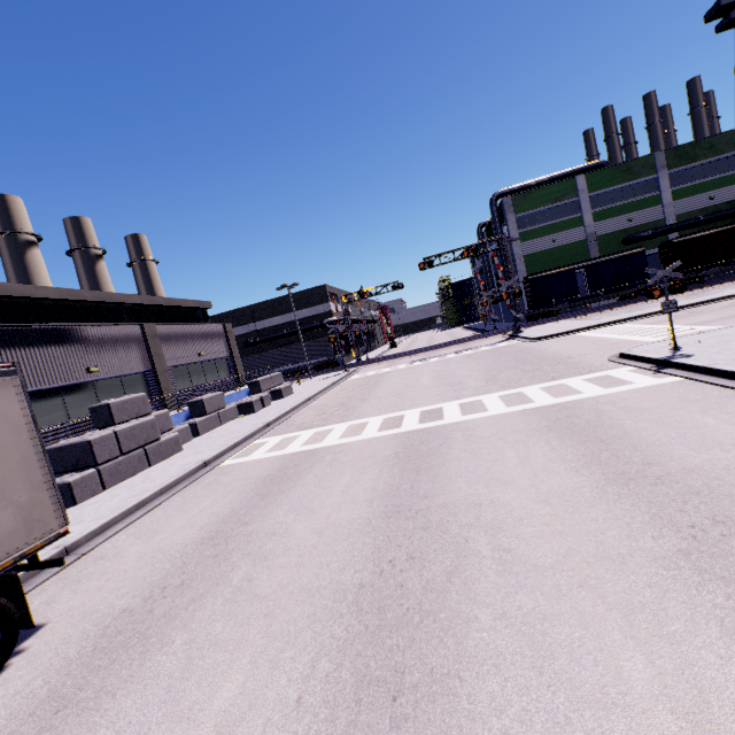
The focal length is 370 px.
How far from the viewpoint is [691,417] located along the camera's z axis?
7.48 m

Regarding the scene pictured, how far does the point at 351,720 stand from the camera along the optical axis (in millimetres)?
3133

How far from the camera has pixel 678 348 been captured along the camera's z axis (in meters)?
12.1

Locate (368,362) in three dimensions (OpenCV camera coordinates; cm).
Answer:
(6, -58, 4150)

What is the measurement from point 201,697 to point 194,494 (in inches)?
289

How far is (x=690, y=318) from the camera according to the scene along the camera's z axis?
65.1 feet

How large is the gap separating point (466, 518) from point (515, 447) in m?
2.98

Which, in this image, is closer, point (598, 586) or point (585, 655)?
point (585, 655)

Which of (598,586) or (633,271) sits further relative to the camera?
(633,271)

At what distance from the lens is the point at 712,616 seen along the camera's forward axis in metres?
3.28

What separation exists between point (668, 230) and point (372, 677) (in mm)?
51331

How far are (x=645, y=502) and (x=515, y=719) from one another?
364cm

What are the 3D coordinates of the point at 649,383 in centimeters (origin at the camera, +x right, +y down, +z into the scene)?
(798, 44, 1041)

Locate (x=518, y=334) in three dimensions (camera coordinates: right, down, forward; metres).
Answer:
(12.96, -2.81, 31.55)

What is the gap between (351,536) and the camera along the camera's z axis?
19.9 feet

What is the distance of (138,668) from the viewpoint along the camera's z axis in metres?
4.31

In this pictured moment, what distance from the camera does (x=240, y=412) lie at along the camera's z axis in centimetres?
2267

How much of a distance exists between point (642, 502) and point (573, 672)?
3.01m

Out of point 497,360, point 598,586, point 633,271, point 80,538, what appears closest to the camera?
point 598,586

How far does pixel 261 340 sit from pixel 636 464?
47.2 meters

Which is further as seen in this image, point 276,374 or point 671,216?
point 671,216

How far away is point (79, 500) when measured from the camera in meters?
11.3

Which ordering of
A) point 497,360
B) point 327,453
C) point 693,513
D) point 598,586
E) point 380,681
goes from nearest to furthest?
point 380,681 → point 598,586 → point 693,513 → point 327,453 → point 497,360
